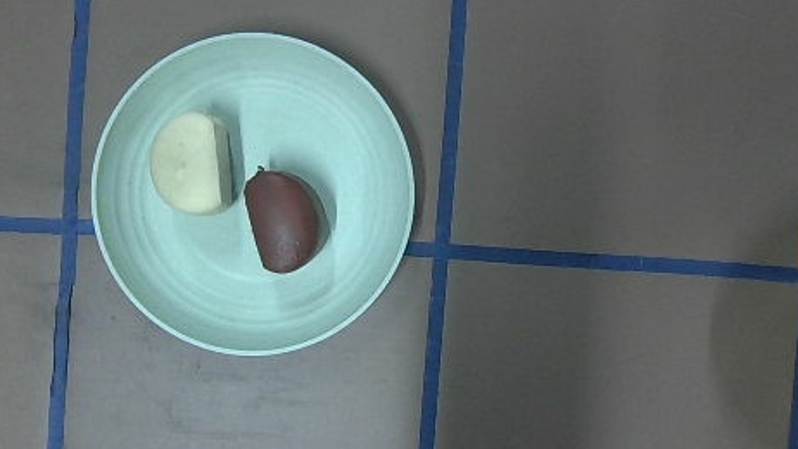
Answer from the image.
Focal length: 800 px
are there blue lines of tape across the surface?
yes, there are
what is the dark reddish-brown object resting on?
a pale green-blue plate
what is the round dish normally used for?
serving food
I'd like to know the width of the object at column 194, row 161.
1.9 in
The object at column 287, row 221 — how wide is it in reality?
1.7 in
